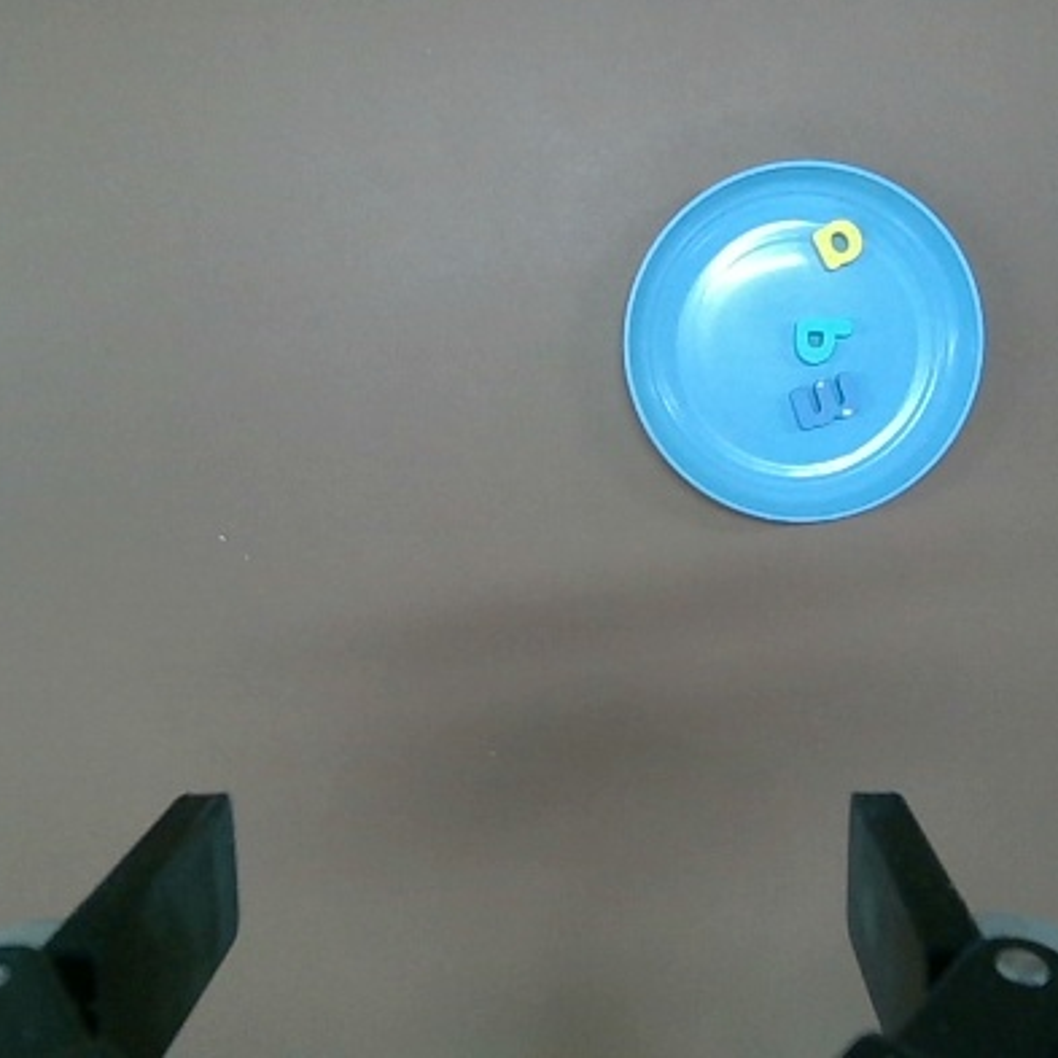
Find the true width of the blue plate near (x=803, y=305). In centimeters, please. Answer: 19.6 centimeters.
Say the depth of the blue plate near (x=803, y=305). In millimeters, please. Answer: 582 millimeters.
